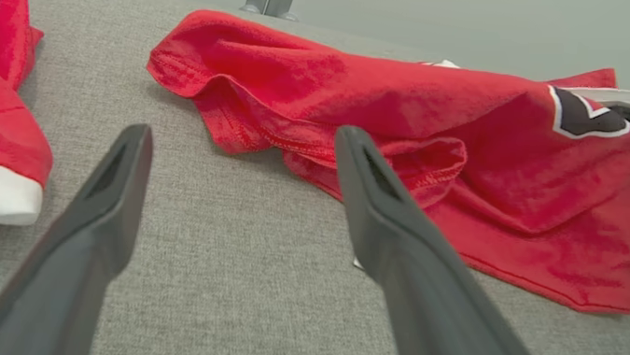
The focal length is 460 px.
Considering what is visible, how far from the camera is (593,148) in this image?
261mm

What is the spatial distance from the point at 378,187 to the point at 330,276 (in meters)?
0.137

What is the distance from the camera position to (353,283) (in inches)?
8.75

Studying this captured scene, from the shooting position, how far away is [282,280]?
0.209 metres

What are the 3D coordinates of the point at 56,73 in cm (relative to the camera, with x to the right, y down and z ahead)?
(-15.1, -6.0, 24.2)

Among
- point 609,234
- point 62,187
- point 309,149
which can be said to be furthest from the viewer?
point 609,234

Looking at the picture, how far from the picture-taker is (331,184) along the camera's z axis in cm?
25.2

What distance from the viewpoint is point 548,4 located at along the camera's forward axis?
79.2 cm

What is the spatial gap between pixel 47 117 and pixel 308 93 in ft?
0.451

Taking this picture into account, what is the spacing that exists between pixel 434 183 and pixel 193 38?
0.489 ft

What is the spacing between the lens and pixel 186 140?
0.242 m

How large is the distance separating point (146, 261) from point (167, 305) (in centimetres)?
2.1

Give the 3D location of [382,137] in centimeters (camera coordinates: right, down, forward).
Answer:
(3.3, -2.1, 24.4)

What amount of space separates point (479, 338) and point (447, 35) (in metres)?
0.804

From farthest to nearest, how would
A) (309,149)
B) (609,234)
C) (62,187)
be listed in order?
(609,234)
(309,149)
(62,187)

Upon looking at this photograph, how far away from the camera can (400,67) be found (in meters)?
0.232

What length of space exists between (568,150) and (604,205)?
3.8 cm

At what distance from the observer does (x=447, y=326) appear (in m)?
0.069

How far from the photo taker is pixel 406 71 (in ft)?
0.748

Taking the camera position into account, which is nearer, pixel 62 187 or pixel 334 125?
pixel 62 187

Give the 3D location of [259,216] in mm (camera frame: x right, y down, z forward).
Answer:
(-28, 19, 226)

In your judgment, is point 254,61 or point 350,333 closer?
point 350,333

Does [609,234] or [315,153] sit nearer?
[315,153]
